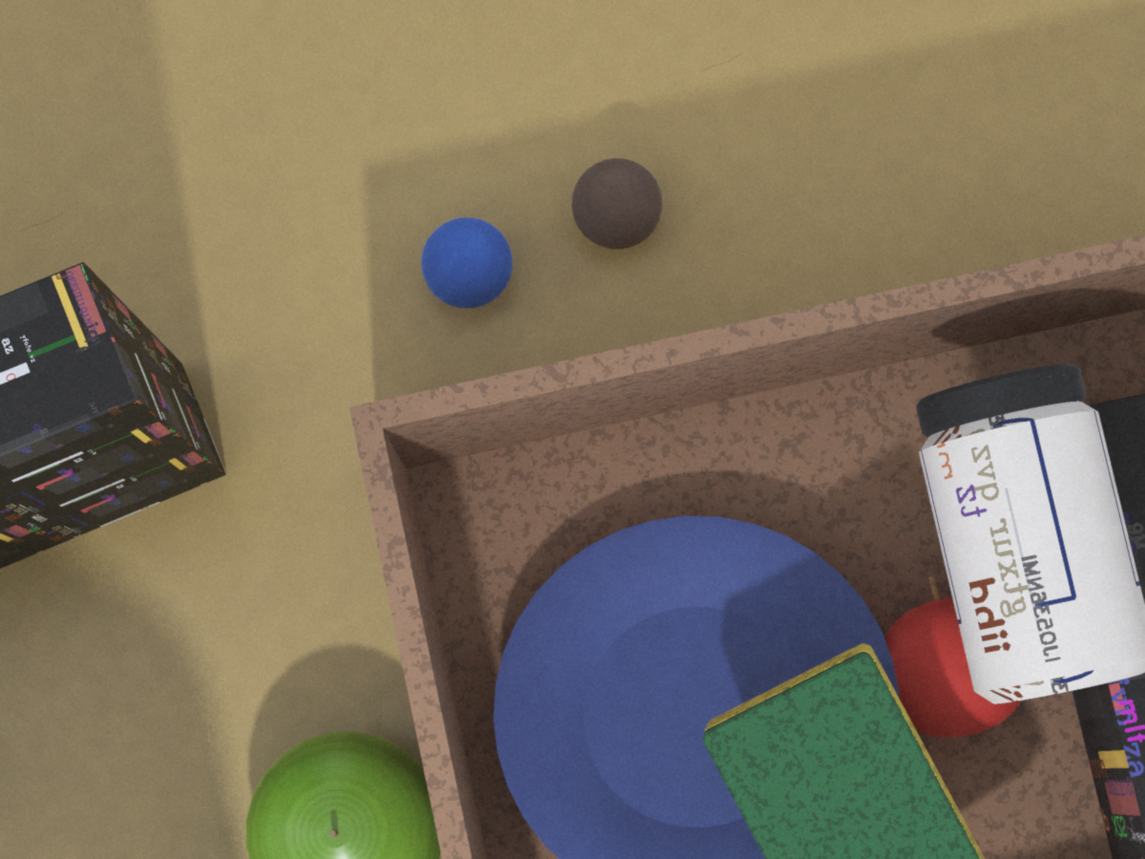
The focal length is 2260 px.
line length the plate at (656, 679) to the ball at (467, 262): 19.4cm
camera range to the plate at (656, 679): 94.8cm
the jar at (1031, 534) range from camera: 85.1cm
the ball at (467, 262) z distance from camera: 96.7cm
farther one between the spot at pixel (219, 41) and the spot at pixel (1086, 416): The spot at pixel (219, 41)
